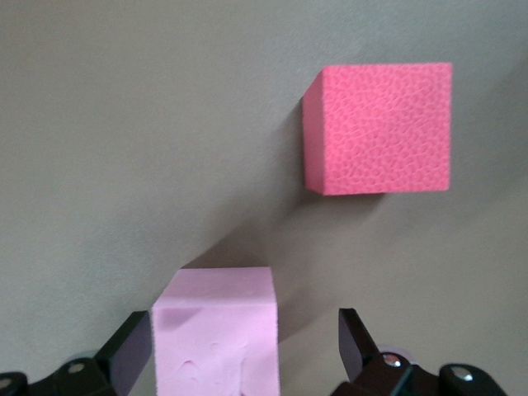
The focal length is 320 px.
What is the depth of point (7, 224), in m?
0.208
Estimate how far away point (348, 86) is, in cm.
14.6
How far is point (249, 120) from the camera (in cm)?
20.5
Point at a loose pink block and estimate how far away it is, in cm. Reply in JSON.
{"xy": [218, 334], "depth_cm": 16.0}
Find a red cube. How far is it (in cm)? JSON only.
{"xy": [380, 127], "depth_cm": 14.8}
